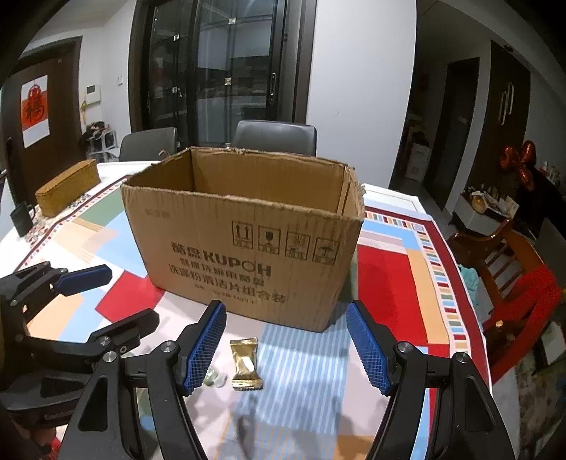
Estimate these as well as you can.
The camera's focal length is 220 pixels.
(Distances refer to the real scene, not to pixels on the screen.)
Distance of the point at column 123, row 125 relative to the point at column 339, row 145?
192 centimetres.
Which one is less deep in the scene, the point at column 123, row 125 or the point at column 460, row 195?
The point at column 123, row 125.
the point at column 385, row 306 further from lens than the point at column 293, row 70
No.
